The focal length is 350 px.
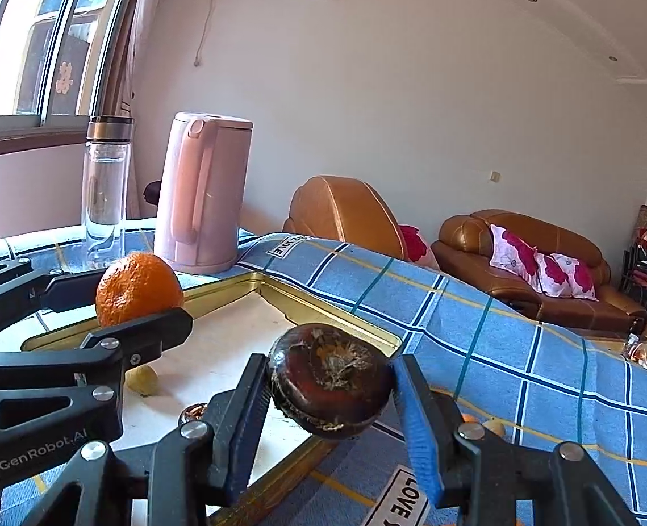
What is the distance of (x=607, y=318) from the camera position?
82.00 inches

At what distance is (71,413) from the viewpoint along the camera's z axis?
7.5 centimetres

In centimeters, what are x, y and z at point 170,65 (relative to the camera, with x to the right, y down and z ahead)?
(-112.8, -146.4, 209.4)

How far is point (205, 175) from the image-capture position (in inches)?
16.85

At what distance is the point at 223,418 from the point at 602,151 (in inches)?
160.83

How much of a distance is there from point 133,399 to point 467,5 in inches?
126.98

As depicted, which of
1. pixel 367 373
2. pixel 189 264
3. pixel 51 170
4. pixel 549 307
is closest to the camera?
pixel 367 373

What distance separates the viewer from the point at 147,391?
0.233 m

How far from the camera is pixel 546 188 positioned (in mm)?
2716

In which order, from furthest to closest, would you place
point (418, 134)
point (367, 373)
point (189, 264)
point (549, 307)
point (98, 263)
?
point (418, 134) → point (549, 307) → point (189, 264) → point (98, 263) → point (367, 373)

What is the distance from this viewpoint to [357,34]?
7.144 ft

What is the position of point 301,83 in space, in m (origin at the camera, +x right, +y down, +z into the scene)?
(-0.159, -1.294, 2.283)

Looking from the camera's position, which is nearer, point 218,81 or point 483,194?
point 218,81

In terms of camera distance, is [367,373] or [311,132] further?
[311,132]

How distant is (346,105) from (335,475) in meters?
2.525

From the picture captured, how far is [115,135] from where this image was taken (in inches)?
13.93

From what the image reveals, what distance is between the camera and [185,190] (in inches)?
15.60

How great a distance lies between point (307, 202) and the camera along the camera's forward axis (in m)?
1.788

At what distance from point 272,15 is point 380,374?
2715mm

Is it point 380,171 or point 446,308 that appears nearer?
point 446,308

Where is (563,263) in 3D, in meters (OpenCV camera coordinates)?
(1.980, -0.012, 2.388)

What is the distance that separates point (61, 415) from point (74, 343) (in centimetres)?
20.1

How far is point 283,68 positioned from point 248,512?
259.8cm
